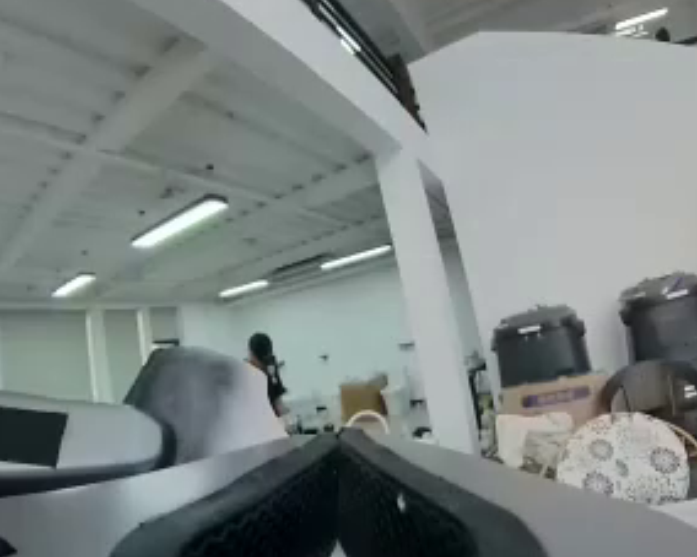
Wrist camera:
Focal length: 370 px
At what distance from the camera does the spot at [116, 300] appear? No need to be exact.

550 cm

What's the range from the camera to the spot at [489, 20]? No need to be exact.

547 cm

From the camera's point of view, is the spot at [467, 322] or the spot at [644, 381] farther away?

the spot at [467, 322]

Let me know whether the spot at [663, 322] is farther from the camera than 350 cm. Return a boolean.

false

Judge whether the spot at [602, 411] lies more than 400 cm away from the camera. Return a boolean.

false

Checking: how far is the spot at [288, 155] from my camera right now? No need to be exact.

277 cm

